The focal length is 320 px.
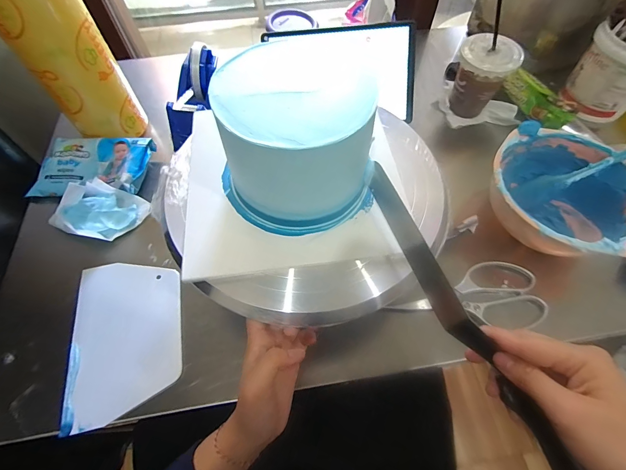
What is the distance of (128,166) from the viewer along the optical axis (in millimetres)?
473

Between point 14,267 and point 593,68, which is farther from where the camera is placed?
point 593,68

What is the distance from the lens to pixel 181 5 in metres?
2.122

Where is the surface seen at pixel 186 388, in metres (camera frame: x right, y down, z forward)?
(-0.143, 0.174, 0.359)

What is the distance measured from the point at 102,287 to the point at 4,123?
684mm

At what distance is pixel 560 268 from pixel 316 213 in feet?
1.315

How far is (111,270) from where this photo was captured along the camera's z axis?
0.419 metres

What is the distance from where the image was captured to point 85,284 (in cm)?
41.3

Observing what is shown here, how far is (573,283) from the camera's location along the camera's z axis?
46.4cm

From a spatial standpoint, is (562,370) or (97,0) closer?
(562,370)

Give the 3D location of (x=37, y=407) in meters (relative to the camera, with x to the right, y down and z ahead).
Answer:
(-0.300, 0.188, 0.346)

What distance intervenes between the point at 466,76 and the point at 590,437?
0.507 meters

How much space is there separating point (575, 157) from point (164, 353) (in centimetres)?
61.7

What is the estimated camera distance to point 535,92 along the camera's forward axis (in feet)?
1.703

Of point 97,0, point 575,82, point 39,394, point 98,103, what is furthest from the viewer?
point 97,0

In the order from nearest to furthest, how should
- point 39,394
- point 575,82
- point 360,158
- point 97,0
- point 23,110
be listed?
point 360,158, point 39,394, point 575,82, point 97,0, point 23,110

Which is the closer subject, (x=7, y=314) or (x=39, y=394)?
(x=39, y=394)

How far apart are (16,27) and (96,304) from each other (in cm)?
34.0

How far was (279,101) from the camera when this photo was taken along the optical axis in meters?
0.236

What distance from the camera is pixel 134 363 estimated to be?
1.201 ft

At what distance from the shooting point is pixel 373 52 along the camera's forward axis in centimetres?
49.6

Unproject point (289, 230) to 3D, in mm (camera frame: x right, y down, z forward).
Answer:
(-22, -4, 297)

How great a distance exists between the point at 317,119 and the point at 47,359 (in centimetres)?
42.0
